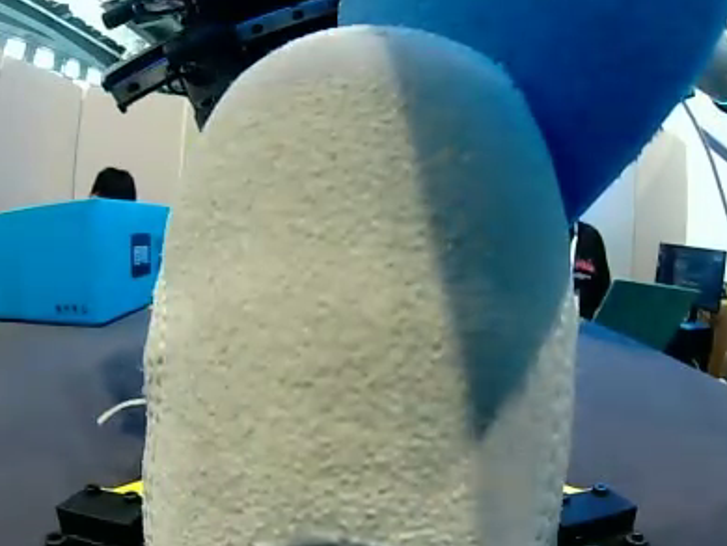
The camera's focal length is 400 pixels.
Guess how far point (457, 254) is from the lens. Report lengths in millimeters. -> It's about 47 mm away.
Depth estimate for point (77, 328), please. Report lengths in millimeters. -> About 345 mm.
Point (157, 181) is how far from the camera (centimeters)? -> Maybe 247.9 cm.
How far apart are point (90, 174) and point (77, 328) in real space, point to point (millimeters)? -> About 2351 mm.
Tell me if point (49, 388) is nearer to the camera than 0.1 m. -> No
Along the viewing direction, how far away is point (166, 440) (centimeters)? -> Roughly 4.6 cm.
